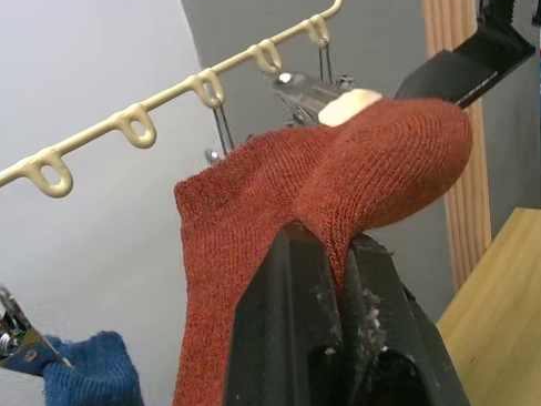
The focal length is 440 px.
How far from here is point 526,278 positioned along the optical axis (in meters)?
0.379

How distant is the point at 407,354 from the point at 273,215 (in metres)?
0.061

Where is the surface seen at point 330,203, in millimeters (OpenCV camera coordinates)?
(12, 0, 88)

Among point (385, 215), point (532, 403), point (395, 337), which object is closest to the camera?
point (395, 337)

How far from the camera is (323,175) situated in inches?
3.89

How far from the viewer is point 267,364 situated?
61 mm

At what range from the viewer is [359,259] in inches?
3.14

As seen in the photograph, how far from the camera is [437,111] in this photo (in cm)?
10.1

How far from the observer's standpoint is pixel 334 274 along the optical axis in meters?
0.078

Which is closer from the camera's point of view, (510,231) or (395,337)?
(395,337)

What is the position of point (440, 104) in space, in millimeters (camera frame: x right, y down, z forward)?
(41, -24, 104)

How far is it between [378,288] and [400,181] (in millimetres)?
28

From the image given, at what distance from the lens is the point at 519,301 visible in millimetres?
361

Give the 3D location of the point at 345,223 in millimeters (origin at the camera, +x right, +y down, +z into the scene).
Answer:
(15, 4, 86)

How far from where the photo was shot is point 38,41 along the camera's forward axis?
0.723 metres

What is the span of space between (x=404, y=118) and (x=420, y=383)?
0.205 ft

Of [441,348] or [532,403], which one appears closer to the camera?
[441,348]

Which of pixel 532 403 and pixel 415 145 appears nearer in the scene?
pixel 415 145

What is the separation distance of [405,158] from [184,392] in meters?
0.074

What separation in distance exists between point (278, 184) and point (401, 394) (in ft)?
0.232

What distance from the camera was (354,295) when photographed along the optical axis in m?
0.072

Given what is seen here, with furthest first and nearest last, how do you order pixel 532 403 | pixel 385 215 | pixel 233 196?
1. pixel 532 403
2. pixel 233 196
3. pixel 385 215

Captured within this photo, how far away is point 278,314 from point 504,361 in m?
0.325
